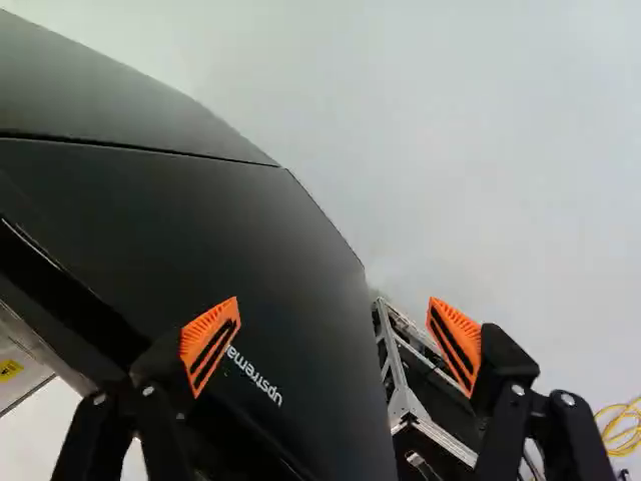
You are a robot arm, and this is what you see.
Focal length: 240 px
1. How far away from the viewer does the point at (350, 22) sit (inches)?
28.4 inches.
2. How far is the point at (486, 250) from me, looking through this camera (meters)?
0.884 meters.
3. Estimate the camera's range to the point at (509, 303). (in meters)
0.931 meters.
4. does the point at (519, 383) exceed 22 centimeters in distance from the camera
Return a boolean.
False
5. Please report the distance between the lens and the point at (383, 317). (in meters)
0.755 meters.
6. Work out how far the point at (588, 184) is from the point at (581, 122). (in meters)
0.207 meters.
